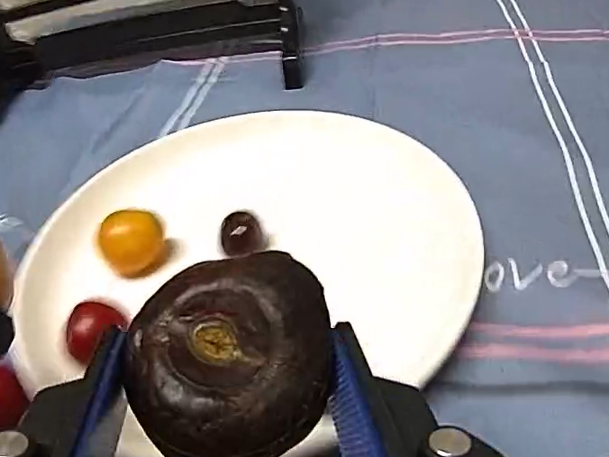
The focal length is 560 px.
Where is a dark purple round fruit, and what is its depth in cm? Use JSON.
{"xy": [240, 233], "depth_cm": 30.2}
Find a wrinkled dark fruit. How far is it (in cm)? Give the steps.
Pixel: (226, 356)
Edges: (125, 385), (330, 350)
Apparent size = √((330 - 125)² + (385 - 350)²) = 208 px
Real size ≈ 4.1 cm
Distance = focal length × real size / apparent size = 560 × 4.1 / 208 = 11.0 cm
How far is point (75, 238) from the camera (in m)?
0.34
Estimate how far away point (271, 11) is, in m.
0.52
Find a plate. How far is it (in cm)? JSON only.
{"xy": [361, 201], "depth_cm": 32.7}
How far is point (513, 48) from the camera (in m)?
0.42
